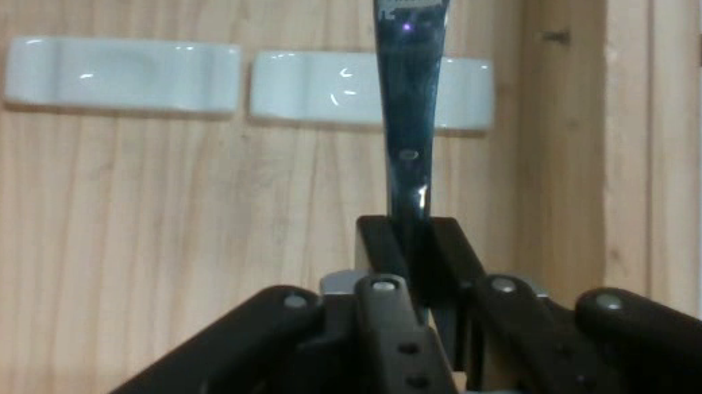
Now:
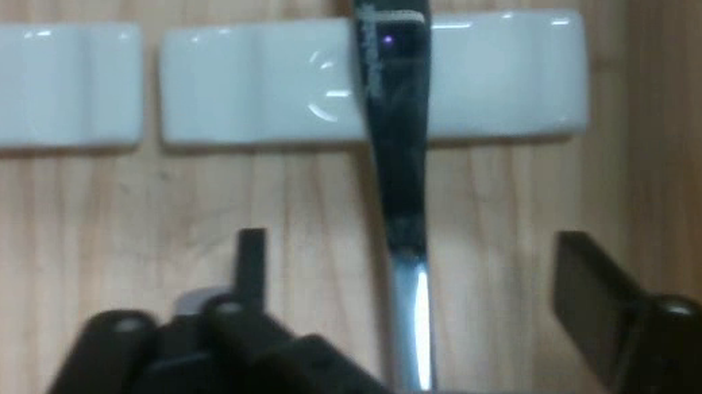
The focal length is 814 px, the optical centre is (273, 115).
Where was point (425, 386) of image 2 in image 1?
hidden
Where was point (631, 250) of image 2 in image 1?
[518, 202]
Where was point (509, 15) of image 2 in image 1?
[451, 60]
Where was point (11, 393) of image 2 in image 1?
[143, 259]
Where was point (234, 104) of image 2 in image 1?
[290, 97]
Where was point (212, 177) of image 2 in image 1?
[273, 140]
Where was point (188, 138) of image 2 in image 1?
[263, 112]
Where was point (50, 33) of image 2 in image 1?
[191, 48]
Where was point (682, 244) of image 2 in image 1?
[544, 195]
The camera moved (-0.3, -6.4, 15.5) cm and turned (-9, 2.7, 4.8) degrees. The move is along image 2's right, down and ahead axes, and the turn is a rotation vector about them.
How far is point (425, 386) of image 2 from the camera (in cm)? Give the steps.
Same point in image 1: hidden, so can't triangulate
Depth by eye ≈ 21.7 cm
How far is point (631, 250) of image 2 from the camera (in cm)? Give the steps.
Same point in image 1: (518, 202)
Lens distortion: small
Without the rotation = (518, 202) rotated by (9, -2.7, -4.8) degrees = (477, 55)
Shift in y = 55 - 250 = -195 px
Pixels from centre = 55 - 115 = -60 px
Depth = (focal length · move down - pixels from centre · move ahead) / shift = (814 · (-6.4) - (-60) · 15.5) / (-195) = (-5209.6 - (-930)) / (-195) = -4279.6 / (-195) = 21.9 cm
